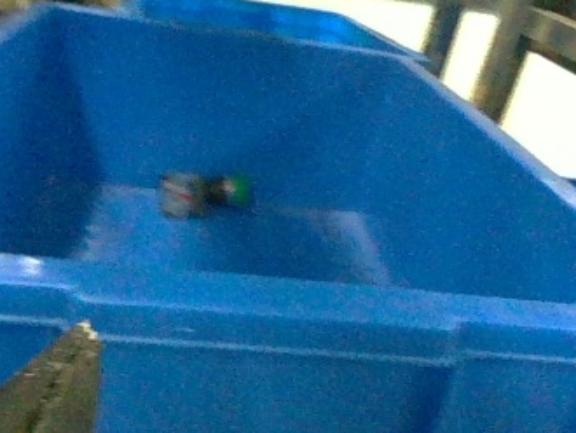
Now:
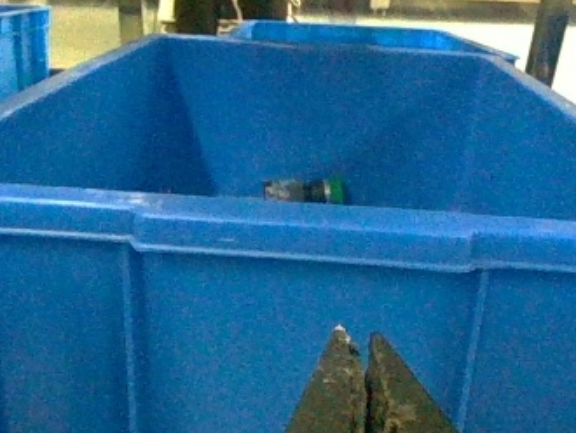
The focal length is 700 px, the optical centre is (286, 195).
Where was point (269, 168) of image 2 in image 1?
[164, 155]
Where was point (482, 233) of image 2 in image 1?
[466, 323]
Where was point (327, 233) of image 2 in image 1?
[299, 325]
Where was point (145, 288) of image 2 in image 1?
hidden
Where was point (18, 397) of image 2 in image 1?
out of view
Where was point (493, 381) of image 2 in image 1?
out of view
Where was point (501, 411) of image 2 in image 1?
out of view
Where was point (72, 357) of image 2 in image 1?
out of view
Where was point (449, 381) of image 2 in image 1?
out of view
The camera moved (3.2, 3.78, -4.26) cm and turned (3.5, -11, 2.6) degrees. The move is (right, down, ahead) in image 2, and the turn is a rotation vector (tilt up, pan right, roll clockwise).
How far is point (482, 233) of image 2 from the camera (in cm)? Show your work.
Match in image 1: (466, 323)
Lens distortion: small
Without the rotation = (466, 323) rotated by (-3.5, 11, -2.6) degrees = (630, 367)
Disparity in x = 630 - 482 = 148 px
Pixels from centre = 630 - 286 = 344 px
Depth = (focal length * move right - pixels from centre * move ahead) / disparity = (700 * 3.2 - 344 * (-4.26)) / 148 = (2240 - (-1465.44)) / 148 = 3705.44 / 148 = 25.0 cm
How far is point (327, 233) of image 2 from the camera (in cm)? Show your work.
Match in image 1: (299, 325)
Lens distortion: small
Without the rotation = (299, 325) rotated by (-3.5, 11, -2.6) degrees = (444, 370)
Disparity in y = 370 - 233 = 137 px
Pixels from centre = 370 - 195 = 175 px
Depth = (focal length * move down - pixels from centre * move ahead) / disparity = (700 * 3.78 - 175 * (-4.26)) / 137 = (2646 - (-745.5)) / 137 = 3391.5 / 137 = 24.8 cm
